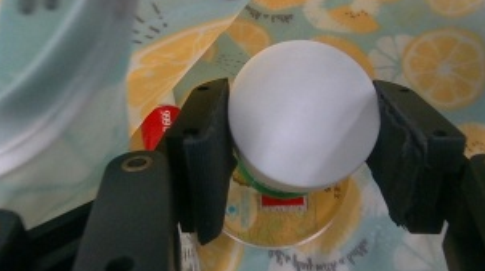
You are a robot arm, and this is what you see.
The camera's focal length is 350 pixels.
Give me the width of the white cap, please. Roughly 3.8 cm.
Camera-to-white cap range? 8.4 cm, roughly.
